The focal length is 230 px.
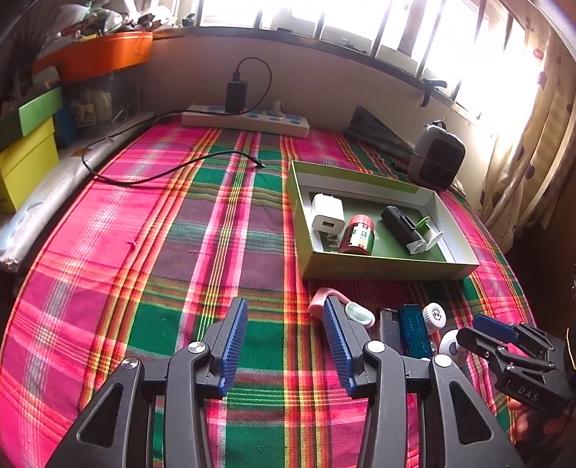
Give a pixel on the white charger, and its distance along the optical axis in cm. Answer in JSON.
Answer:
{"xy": [327, 214], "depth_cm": 23.2}

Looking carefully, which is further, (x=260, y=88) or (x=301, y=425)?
(x=260, y=88)

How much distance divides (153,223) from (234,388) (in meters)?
0.17

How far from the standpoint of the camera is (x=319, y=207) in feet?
0.78

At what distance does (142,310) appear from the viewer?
0.14 meters

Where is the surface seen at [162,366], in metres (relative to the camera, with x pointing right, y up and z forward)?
(-0.046, -0.048, 0.065)

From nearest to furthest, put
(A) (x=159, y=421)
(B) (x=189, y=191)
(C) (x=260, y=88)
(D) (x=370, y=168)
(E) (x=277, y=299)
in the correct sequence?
(A) (x=159, y=421) → (E) (x=277, y=299) → (B) (x=189, y=191) → (D) (x=370, y=168) → (C) (x=260, y=88)

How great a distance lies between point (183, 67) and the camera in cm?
39.4

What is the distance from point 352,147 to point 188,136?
0.34 meters

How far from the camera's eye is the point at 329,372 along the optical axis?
0.14m

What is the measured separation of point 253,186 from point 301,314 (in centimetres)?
16.5

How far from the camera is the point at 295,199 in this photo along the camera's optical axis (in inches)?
9.26

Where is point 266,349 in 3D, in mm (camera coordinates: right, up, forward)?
(-15, -80, 147)

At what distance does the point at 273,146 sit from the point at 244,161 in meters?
0.08

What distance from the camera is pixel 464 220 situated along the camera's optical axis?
38.7 centimetres

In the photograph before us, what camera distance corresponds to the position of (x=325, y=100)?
0.49 metres

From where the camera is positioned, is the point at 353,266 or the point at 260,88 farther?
the point at 260,88

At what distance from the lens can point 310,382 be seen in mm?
135
